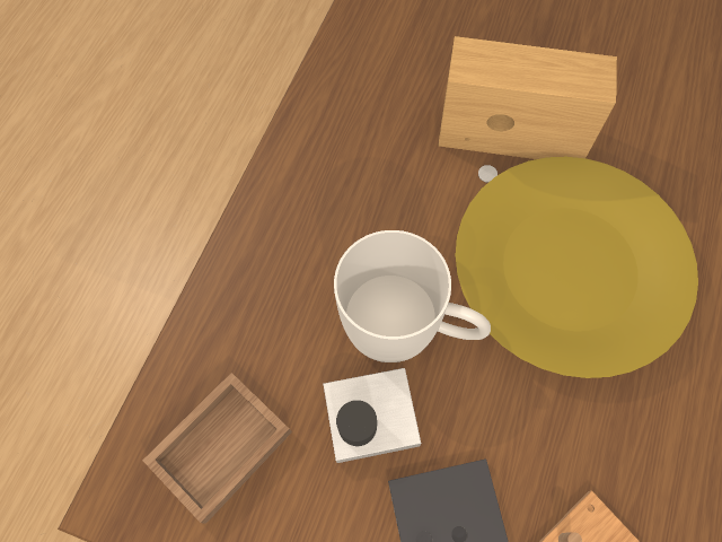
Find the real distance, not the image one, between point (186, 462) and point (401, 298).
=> 230 mm
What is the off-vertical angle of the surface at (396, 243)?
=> 1°
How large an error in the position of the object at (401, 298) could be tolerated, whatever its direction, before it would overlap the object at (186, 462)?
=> 88 mm
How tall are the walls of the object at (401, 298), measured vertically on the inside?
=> 82 mm
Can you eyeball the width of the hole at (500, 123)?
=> 26 mm
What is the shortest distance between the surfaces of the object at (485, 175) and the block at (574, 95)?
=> 15 mm
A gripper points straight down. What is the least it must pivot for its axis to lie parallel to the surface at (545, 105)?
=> 0°
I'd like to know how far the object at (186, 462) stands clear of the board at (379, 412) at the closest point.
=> 33 mm
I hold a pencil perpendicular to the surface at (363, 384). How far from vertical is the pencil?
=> 0°
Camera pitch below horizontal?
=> 67°
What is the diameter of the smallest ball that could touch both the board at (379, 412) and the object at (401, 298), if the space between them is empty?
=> 8 mm
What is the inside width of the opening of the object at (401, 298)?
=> 88 mm
